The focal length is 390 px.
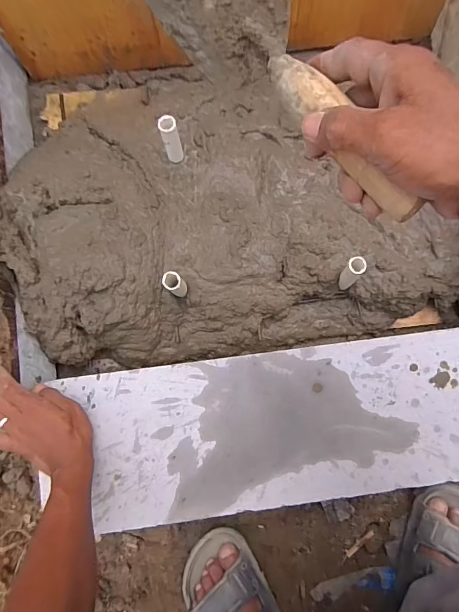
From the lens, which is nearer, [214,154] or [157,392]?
[157,392]

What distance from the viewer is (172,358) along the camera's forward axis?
0.605 m

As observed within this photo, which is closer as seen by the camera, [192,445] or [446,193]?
[446,193]

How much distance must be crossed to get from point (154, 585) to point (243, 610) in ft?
0.446

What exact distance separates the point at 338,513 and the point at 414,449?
154mm

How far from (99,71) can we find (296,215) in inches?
15.93

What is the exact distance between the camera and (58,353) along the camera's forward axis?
0.550 metres

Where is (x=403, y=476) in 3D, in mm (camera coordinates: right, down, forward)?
(226, 222, 458)

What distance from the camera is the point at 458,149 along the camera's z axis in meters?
0.203

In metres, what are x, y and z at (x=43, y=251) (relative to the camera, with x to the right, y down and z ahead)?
(-0.245, -0.064, 0.569)

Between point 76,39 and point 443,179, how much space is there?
64.4 centimetres

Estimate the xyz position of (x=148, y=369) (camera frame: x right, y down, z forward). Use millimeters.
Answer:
(-102, 89, 511)

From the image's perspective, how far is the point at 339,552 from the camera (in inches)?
20.39

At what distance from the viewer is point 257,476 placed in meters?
0.466

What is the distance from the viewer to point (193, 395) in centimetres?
50.0

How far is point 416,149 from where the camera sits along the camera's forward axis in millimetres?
209

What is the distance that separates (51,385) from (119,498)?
0.551 ft

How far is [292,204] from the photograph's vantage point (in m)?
0.585

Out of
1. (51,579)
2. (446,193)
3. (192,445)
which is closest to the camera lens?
(446,193)

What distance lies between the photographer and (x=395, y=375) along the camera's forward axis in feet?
1.593

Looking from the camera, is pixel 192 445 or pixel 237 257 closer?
pixel 192 445

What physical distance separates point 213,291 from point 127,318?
12.3 cm

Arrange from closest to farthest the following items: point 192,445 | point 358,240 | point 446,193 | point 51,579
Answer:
point 446,193 < point 51,579 < point 192,445 < point 358,240
